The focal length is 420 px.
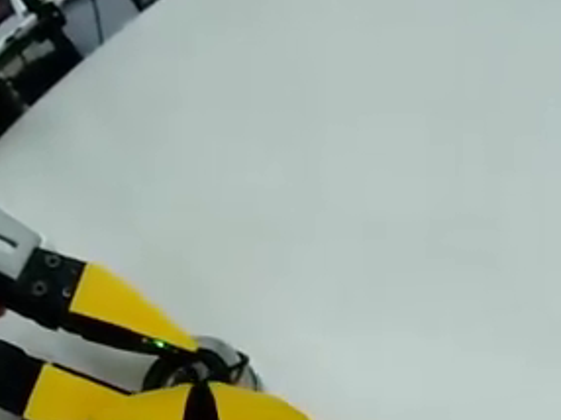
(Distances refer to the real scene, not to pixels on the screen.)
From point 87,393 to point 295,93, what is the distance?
231 mm

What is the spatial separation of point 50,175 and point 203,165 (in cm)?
17.9

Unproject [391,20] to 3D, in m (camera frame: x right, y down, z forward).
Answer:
(0.097, -0.152, 0.310)

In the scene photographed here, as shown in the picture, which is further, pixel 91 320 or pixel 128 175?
pixel 128 175

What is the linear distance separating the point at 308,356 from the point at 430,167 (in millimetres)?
105

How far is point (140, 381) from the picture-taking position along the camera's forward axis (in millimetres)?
162

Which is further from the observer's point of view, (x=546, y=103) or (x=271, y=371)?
(x=546, y=103)

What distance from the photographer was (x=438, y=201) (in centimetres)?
17.7

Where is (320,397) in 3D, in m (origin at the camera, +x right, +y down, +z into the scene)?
(0.016, 0.066, 0.137)

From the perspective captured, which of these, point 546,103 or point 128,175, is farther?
point 128,175

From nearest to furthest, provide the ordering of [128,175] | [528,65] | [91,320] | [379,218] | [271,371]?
[91,320]
[271,371]
[379,218]
[528,65]
[128,175]

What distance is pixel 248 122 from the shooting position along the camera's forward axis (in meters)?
0.28

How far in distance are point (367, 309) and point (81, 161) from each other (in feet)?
0.93

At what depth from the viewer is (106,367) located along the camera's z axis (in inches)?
6.77

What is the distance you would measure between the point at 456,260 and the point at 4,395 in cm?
16.8

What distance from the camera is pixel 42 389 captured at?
0.11 m

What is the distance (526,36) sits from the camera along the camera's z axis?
0.769 ft

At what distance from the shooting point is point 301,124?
254 millimetres

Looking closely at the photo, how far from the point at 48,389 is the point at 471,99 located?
0.789ft

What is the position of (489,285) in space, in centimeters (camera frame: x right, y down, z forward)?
(8.0, 2.9, 14.2)

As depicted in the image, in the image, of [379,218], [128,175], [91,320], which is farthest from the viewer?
[128,175]

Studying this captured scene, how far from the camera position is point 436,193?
0.592ft

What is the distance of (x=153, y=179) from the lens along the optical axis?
0.881 feet
